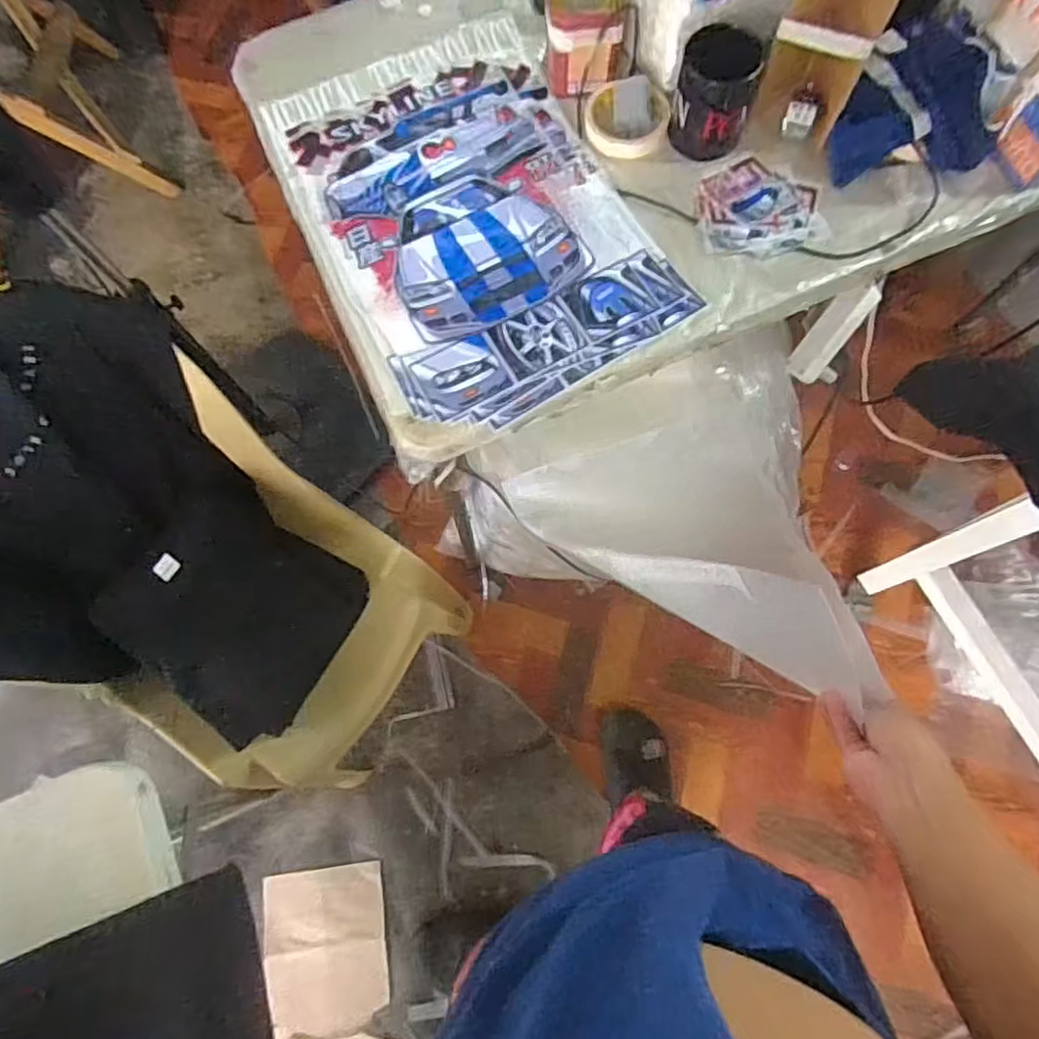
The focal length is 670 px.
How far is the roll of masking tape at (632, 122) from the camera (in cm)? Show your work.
Endpoints: (583, 117), (669, 117)
Real span ~ 9.9 cm
Span in the image = 669 - 583 = 86 px
Depth = focal length * real span / span in the image = 670 * 9.9 / 86 = 77.1 cm
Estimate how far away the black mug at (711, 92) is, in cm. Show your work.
Endpoints: (732, 25), (698, 162)
Real span ~ 15.5 cm
Span in the image = sqrt((732 - 698)**2 + (162 - 25)**2) = 141 px
Depth = focal length * real span / span in the image = 670 * 15.5 / 141 = 73.7 cm
